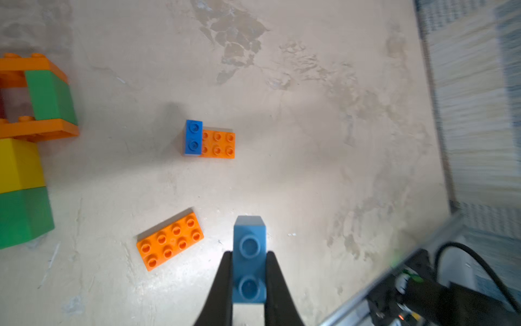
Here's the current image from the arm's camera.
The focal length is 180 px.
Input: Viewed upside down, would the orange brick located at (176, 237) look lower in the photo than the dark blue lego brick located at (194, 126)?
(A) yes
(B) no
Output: (B) no
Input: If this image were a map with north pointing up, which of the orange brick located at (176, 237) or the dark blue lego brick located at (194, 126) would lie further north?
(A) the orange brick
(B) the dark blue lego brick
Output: (B) the dark blue lego brick
